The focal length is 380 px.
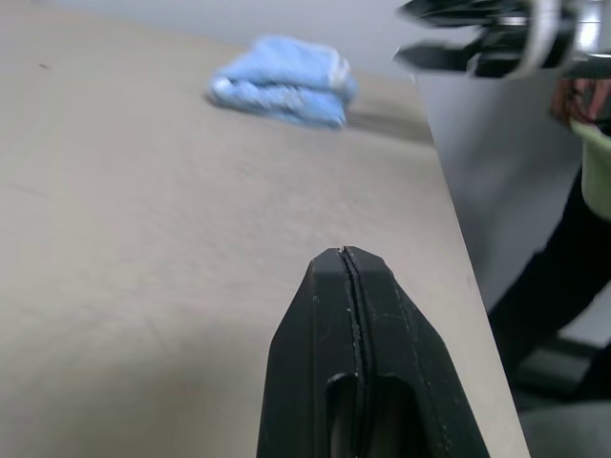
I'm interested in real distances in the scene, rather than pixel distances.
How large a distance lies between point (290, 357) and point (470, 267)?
0.699ft

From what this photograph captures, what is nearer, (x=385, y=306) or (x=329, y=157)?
(x=385, y=306)

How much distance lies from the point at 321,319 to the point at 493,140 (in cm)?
86.1

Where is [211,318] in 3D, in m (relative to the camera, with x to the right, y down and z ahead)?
(-0.044, 0.042, 0.178)

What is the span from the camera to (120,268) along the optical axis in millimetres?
196

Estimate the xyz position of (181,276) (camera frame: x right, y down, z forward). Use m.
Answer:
(-0.065, 0.024, 0.198)

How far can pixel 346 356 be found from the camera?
0.061m

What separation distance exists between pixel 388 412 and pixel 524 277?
907mm

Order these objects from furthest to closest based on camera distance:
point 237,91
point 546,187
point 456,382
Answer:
point 546,187 → point 237,91 → point 456,382

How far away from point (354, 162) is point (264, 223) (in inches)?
5.07

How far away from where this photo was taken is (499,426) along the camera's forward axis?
163 mm

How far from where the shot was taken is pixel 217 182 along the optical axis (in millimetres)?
277

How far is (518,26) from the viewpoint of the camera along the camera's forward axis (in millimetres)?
294

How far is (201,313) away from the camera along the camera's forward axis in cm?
18.0

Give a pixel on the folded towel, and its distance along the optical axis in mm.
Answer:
(282, 79), 400 mm

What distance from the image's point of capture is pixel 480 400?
171 mm

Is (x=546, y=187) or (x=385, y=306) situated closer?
(x=385, y=306)

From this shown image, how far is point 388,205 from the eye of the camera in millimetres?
290
